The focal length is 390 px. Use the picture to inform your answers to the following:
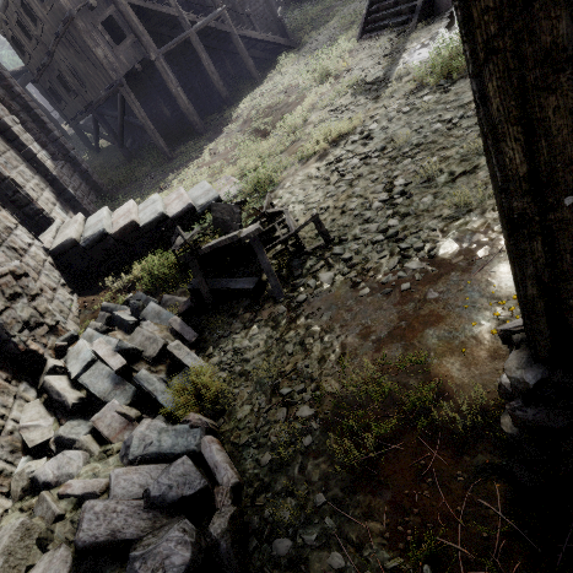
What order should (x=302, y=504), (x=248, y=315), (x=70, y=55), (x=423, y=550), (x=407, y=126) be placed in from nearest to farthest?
(x=423, y=550), (x=302, y=504), (x=248, y=315), (x=407, y=126), (x=70, y=55)

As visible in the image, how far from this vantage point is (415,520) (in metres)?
3.03

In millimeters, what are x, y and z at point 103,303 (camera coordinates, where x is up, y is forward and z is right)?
(-410, 8679, -4176)

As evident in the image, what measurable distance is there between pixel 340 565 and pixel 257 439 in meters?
1.59

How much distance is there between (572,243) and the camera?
170cm

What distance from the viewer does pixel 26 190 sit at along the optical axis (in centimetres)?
1103

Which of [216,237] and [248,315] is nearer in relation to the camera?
[248,315]

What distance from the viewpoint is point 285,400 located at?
14.8 feet

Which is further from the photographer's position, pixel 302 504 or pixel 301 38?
pixel 301 38

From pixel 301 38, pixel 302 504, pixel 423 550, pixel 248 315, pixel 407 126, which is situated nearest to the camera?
pixel 423 550

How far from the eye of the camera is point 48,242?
32.3 feet

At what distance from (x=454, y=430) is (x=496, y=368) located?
707 millimetres

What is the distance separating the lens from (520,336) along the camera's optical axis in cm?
241

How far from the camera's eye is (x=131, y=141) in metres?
24.5

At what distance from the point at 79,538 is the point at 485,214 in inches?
227

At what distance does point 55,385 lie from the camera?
5.55 m

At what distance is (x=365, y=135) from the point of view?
9.02 meters

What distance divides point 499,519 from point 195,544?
2.42 meters

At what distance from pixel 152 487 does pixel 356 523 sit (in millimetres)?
1998

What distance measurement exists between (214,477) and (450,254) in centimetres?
387

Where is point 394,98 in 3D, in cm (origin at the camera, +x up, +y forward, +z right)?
(447, 991, 256)

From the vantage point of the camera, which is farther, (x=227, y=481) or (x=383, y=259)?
(x=383, y=259)

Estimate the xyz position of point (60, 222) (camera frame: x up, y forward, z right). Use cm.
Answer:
(191, 1161, -686)
